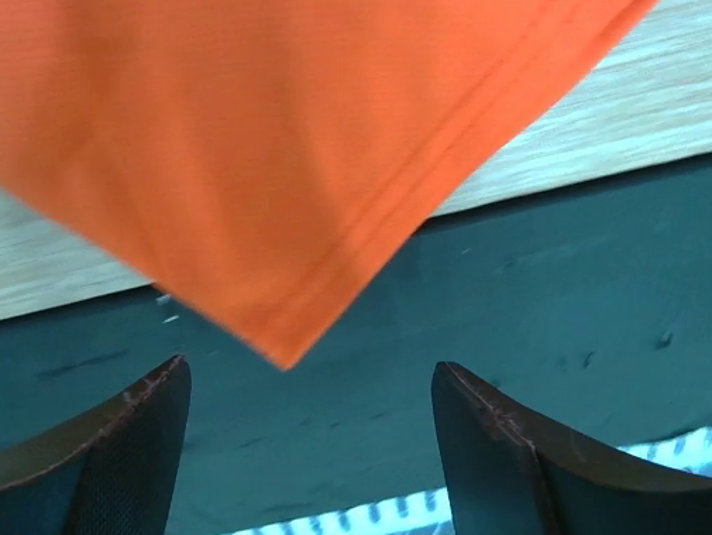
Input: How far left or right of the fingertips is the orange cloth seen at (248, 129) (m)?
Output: 0.015 m to the left
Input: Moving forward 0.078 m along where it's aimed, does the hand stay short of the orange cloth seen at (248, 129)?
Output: No
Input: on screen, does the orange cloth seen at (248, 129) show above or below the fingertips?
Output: Above
